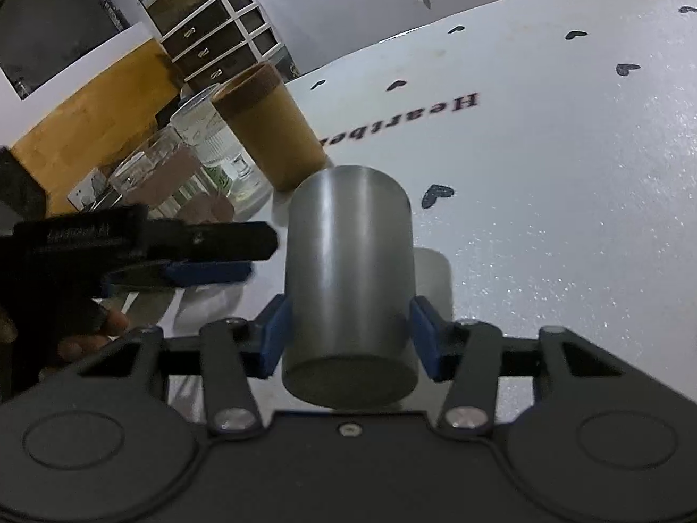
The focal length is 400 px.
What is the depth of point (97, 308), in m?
0.16
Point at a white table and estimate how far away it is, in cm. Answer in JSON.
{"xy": [585, 210], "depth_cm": 19.8}
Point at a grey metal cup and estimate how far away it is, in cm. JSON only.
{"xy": [351, 285], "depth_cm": 12.5}
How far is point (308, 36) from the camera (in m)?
1.33
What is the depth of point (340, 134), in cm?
44.4
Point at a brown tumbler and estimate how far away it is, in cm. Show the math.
Location: (268, 128)
Endpoints: (244, 147), (298, 109)
Size in the image = √((298 − 244)² + (147 − 109)²) = 66 px
Real size ≈ 6.5 cm
Distance from the camera = focal length × real size / size in the image = 400 × 6.5 / 66 = 39.4 cm
